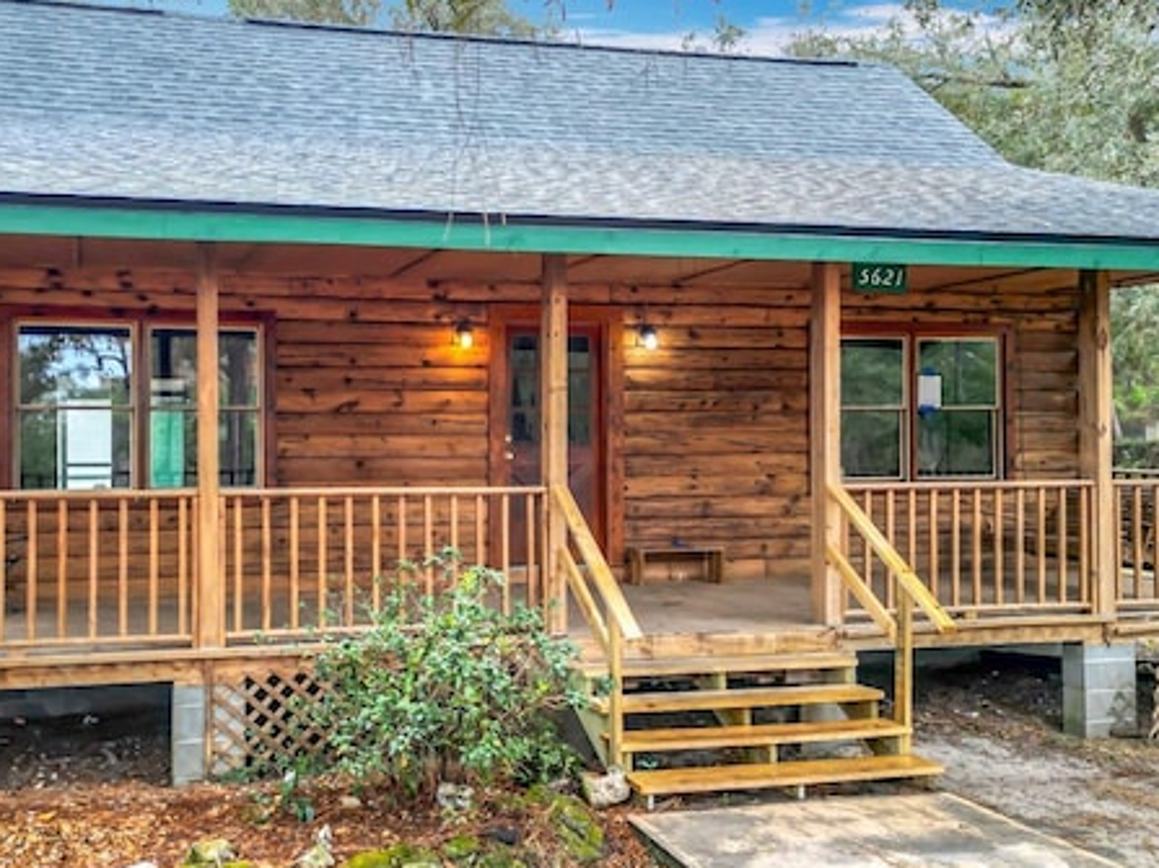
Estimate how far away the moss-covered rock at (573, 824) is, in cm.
505.9
